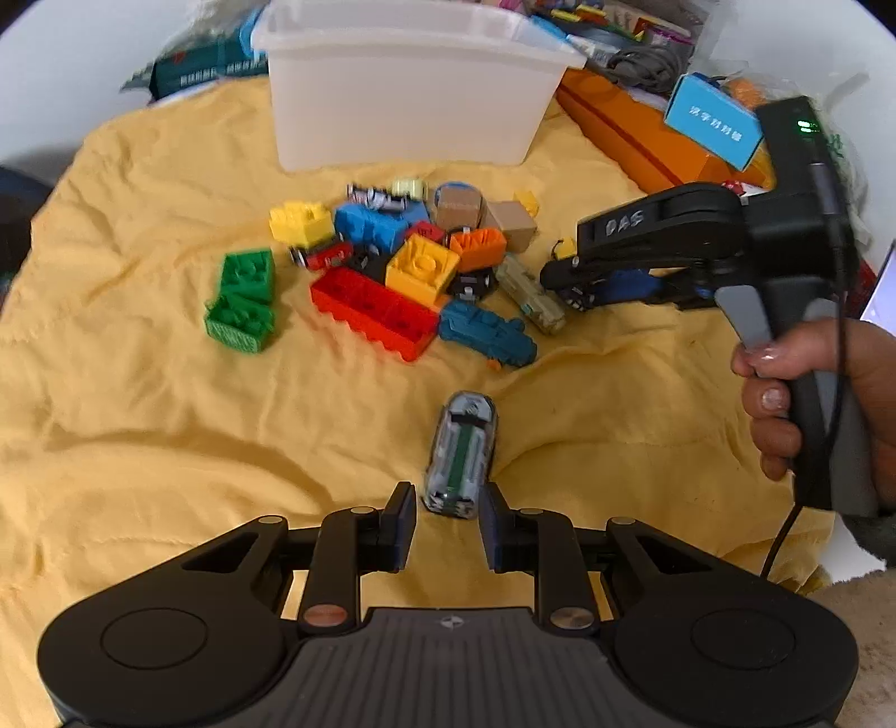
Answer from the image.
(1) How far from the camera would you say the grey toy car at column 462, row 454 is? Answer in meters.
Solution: Roughly 0.186m from the viewpoint.
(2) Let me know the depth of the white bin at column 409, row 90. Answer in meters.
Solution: Depth: 0.257m.
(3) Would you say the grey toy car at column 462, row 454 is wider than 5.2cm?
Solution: No
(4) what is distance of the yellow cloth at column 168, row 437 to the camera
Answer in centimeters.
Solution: The yellow cloth at column 168, row 437 sits about 17.3cm away.
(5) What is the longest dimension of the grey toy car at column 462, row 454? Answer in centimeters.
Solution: Probably 6.1cm.
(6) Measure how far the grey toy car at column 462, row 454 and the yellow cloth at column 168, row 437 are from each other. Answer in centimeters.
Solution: roughly 14.5cm
